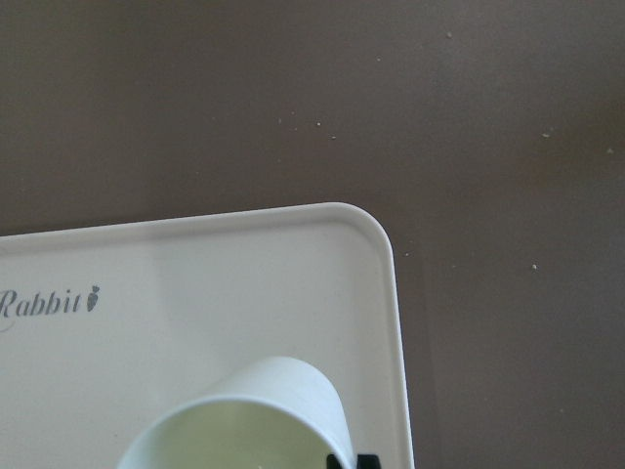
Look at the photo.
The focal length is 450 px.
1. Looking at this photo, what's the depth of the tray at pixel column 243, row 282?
28.3 centimeters or so.
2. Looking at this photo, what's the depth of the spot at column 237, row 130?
29.2 centimeters or so.
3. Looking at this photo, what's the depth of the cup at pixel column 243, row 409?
21.2 centimeters or so.
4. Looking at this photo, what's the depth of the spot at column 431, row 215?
27.1 centimeters or so.
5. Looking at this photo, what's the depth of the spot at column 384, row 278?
27.0 centimeters or so.
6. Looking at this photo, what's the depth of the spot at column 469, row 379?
26.1 centimeters or so.
